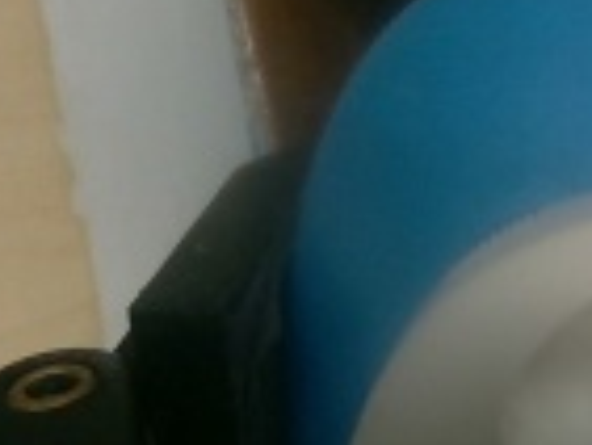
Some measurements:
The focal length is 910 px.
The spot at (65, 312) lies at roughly 16.0 inches from the camera.
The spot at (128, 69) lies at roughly 14.7 inches from the camera.
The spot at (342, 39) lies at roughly 9.3 inches from the camera.
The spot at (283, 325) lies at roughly 3.5 inches from the camera.
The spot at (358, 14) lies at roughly 10.0 inches from the camera.
